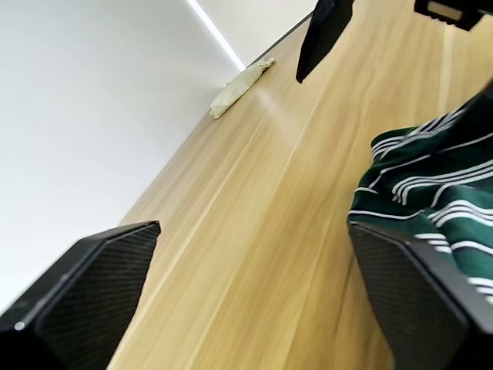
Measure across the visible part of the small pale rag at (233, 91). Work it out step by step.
Real size ≈ 21.0 cm
Edges: (210, 113), (265, 61)
Size in pixels = sqrt((265 - 210)^2 + (113 - 61)^2) = 76 px
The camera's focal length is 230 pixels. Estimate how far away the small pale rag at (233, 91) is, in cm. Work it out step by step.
Depth = focal length * real size / size in pixels = 230 * 21.0 / 76 = 63.6 cm
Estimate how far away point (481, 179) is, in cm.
11.7
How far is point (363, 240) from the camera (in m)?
0.085
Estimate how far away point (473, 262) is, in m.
0.092
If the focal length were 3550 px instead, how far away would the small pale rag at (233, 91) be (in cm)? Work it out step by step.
Depth = focal length * real size / size in pixels = 3550 * 21.0 / 76 = 980.9 cm
